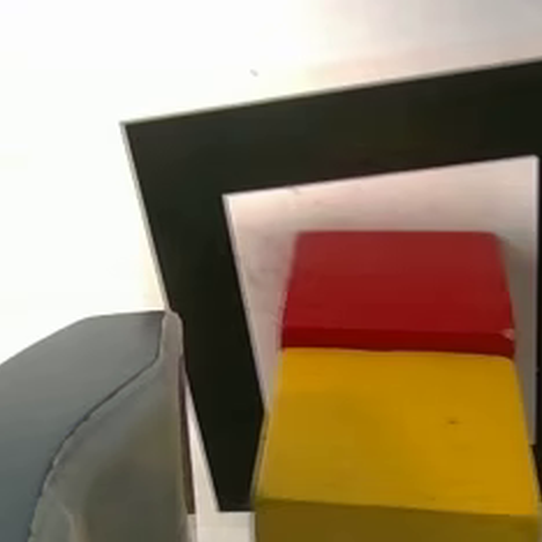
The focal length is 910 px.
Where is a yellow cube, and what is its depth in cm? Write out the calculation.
Pixel: (394, 506)
Edges: (255, 518), (537, 525)
Span in the image = √((537 - 255)² + (525 - 518)²) = 282 px
True span ≈ 3.8 cm
Distance from the camera = focal length × true span / span in the image = 910 × 3.8 / 282 = 12.3 cm
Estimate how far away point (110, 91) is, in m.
0.18
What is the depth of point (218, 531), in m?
0.25
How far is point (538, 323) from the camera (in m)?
0.19
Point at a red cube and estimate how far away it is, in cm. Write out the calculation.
Pixel: (369, 288)
Edges: (290, 285), (507, 294)
Span in the image = √((507 - 290)² + (294 - 285)²) = 217 px
True span ≈ 3.9 cm
Distance from the camera = focal length × true span / span in the image = 910 × 3.9 / 217 = 16.4 cm
